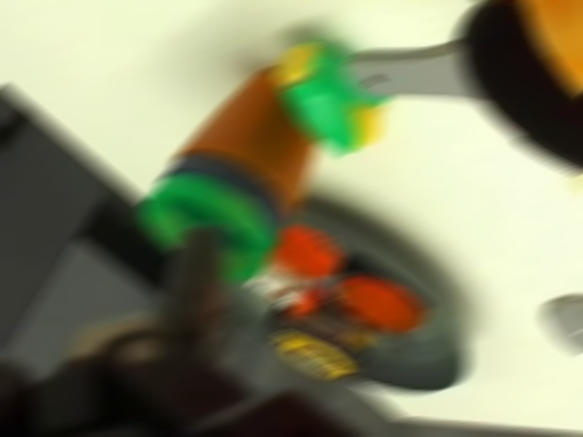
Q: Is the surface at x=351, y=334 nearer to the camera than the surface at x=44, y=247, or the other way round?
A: surface at x=351, y=334
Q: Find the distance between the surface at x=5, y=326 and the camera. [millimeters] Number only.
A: 2412
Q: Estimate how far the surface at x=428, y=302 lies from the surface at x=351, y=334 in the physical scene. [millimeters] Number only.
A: 115
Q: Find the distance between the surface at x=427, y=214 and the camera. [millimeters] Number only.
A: 618
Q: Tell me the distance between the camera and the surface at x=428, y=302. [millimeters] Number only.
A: 647
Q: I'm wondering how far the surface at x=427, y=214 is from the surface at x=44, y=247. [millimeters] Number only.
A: 2013
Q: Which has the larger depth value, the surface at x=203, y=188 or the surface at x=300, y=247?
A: surface at x=300, y=247
